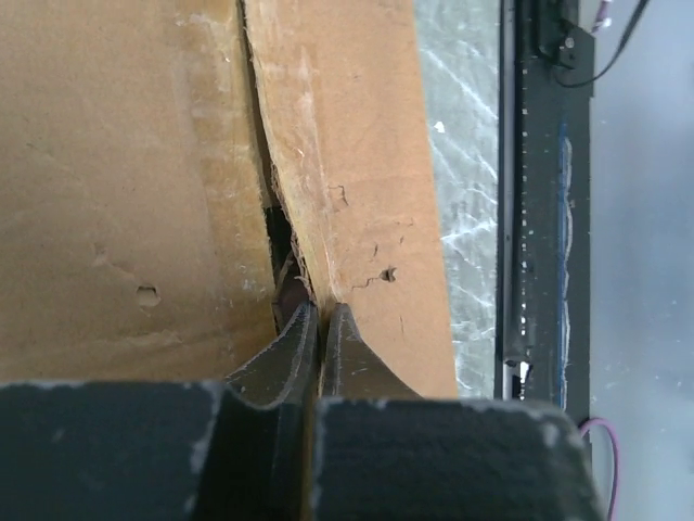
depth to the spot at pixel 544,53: 393 mm.
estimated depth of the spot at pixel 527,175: 395 mm.
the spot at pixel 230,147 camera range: 132 mm.
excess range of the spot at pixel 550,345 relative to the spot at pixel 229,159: 282 mm.
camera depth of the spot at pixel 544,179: 408 mm.
